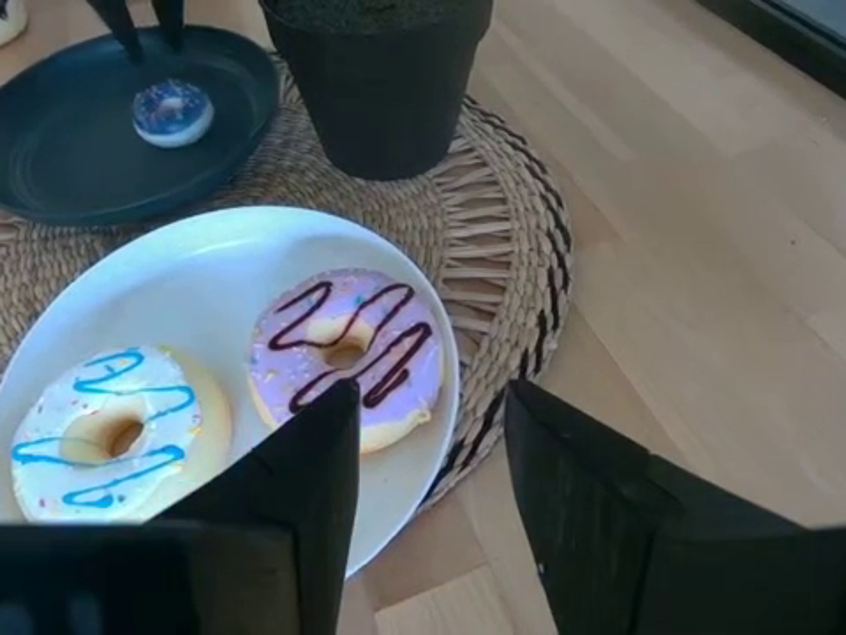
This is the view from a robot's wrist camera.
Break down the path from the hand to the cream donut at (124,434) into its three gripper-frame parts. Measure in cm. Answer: left 12cm; down 7cm; forward 10cm
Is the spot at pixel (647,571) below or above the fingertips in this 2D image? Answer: below
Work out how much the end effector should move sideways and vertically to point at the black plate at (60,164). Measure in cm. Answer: left 21cm; up 2cm
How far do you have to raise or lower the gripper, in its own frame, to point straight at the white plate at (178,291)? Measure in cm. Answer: down 4cm
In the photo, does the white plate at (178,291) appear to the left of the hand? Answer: yes
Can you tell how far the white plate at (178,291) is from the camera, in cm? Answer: 29cm
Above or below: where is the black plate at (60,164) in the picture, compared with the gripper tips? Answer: above
